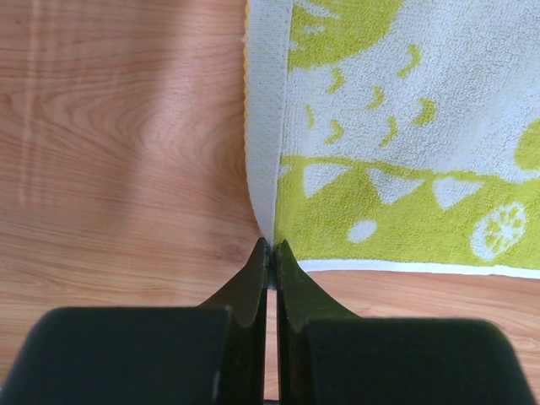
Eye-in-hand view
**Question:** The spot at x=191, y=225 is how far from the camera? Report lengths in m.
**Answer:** Roughly 0.149 metres

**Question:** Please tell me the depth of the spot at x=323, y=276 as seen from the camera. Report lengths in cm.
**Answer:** Roughly 17.1 centimetres

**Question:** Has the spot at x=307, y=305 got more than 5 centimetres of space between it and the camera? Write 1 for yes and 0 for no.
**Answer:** 1

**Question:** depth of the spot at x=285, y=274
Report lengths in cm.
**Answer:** Roughly 10.3 centimetres

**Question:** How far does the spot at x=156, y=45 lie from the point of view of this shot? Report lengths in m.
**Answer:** Roughly 0.114 metres

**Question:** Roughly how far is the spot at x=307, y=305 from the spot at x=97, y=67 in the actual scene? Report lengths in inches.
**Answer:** Roughly 4.2 inches

